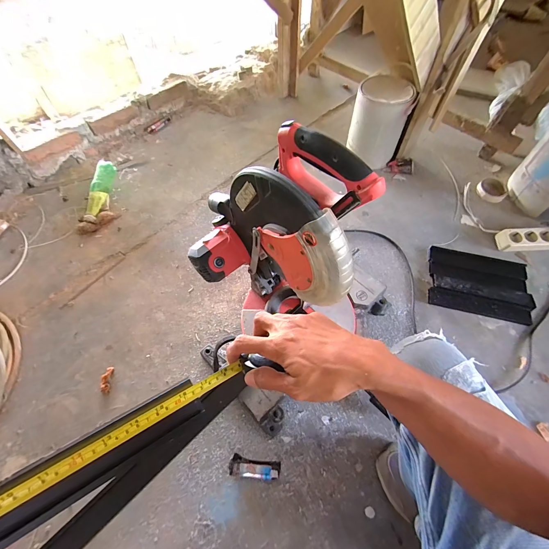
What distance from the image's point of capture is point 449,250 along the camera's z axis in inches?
32.70

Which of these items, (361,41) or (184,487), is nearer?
(184,487)

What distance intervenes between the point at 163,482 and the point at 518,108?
141.1 centimetres

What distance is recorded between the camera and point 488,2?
66.7 centimetres

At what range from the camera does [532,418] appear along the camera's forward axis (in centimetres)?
62.8

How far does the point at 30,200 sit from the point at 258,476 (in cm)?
107.1

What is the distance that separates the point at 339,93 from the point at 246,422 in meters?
1.347

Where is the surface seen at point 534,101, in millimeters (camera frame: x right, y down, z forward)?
(788, -524, 872)

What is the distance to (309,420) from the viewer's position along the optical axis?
0.635 meters

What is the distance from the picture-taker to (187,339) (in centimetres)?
73.0

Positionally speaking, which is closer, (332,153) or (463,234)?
(332,153)

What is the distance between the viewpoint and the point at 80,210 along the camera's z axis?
0.933 meters

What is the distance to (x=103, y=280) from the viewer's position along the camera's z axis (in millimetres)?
815

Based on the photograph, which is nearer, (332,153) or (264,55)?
(332,153)

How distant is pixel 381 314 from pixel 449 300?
0.613 feet

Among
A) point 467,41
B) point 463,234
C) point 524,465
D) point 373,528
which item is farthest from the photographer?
point 463,234

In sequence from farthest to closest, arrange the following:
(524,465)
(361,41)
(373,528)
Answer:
(361,41), (373,528), (524,465)

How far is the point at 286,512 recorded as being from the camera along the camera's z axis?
0.558m

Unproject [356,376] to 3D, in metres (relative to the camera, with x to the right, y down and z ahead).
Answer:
(0.077, 0.095, 0.268)

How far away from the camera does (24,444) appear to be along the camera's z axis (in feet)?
2.020

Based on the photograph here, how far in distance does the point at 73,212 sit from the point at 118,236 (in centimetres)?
19.2

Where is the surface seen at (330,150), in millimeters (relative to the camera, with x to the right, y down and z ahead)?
(81, -179, 414)

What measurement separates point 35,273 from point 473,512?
107.0cm
